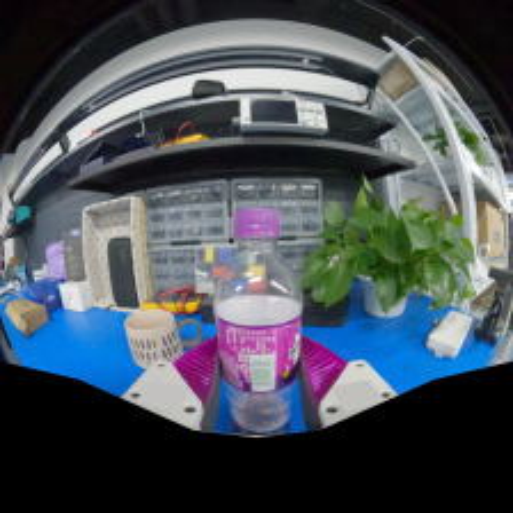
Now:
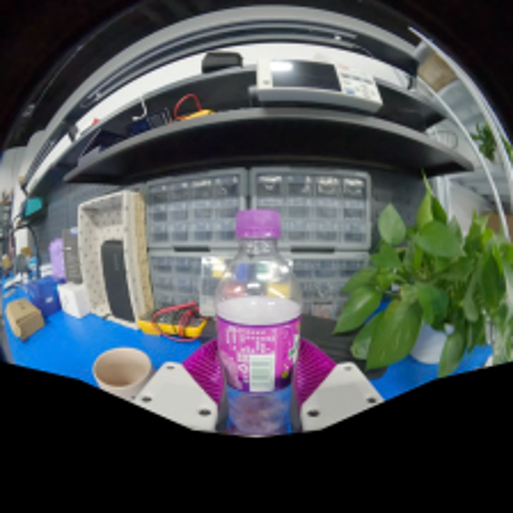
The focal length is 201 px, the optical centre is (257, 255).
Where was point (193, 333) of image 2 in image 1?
[191, 307]
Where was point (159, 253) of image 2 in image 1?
[157, 248]
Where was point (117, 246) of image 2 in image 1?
[125, 241]
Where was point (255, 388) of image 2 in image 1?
moved
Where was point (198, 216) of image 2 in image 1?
[190, 217]
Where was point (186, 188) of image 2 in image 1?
[180, 195]
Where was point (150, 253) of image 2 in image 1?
[149, 248]
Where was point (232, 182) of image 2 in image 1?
[217, 189]
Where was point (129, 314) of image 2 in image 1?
[133, 301]
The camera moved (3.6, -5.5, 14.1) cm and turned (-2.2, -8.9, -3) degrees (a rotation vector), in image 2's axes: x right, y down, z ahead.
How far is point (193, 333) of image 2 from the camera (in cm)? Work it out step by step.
Same point in image 1: (191, 307)
Lens distortion: too large to triangulate
Estimated depth ≈ 39.7 cm
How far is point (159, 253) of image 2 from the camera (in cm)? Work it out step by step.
Same point in image 1: (157, 248)
Lens distortion: too large to triangulate
Estimated depth ≈ 47.7 cm
